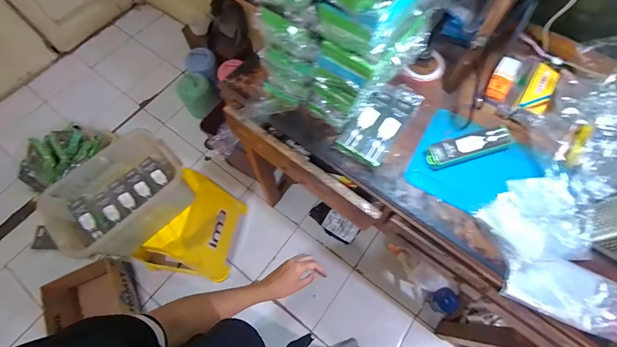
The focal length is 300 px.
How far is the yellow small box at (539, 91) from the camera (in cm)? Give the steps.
Opposite edges: (552, 66), (528, 111)
Real size: about 10.2 cm
Size in the image = sqrt((552 - 528)^2 + (111 - 66)^2) = 51 px
Depth = focal length * real size / size in the image = 300 * 10.2 / 51 = 60.0 cm
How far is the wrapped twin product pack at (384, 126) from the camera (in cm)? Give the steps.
Opposite edges: (403, 84), (354, 158)
Real size: about 18.1 cm
Size in the image = sqrt((403 - 354)^2 + (158 - 84)^2) = 89 px
Depth = focal length * real size / size in the image = 300 * 18.1 / 89 = 61.0 cm
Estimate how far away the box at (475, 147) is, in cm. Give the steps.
Opposite edges: (425, 160), (511, 134)
Real size: about 17.5 cm
Size in the image = sqrt((511 - 425)^2 + (160 - 134)^2) = 90 px
Depth = focal length * real size / size in the image = 300 * 17.5 / 90 = 58.3 cm
